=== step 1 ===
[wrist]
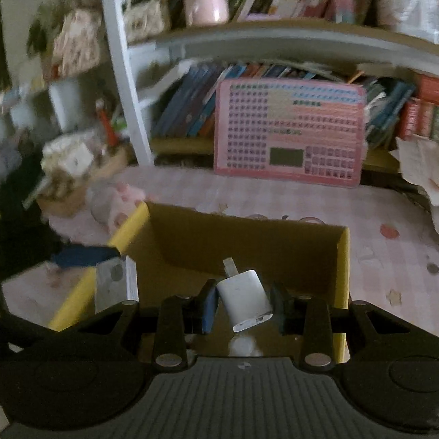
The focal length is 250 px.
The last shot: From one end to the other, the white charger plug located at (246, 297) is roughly 41 millimetres.
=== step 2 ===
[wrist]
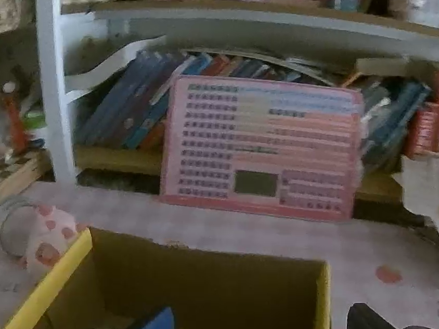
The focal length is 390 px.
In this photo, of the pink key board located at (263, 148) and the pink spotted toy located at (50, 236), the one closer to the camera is the pink spotted toy.
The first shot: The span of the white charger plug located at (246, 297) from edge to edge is 23 millimetres.
